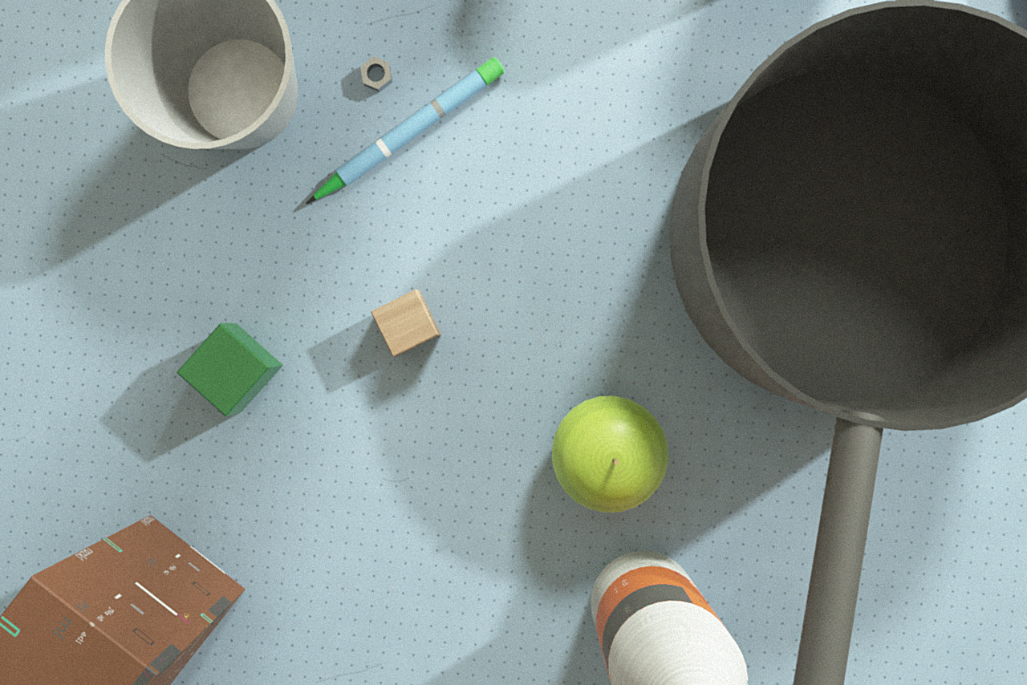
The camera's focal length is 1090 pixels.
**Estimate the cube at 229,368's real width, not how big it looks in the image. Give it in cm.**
4.0

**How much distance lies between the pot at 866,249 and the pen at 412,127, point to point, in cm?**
26.5

